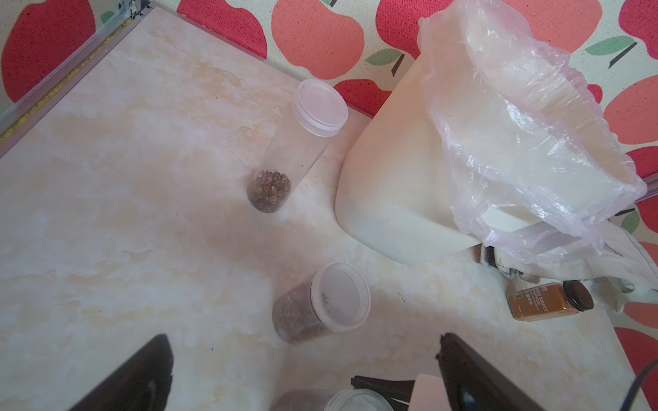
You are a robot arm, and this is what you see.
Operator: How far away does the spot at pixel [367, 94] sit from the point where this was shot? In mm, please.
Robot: 613
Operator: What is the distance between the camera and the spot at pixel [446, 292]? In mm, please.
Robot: 475
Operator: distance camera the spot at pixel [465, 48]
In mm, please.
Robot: 234
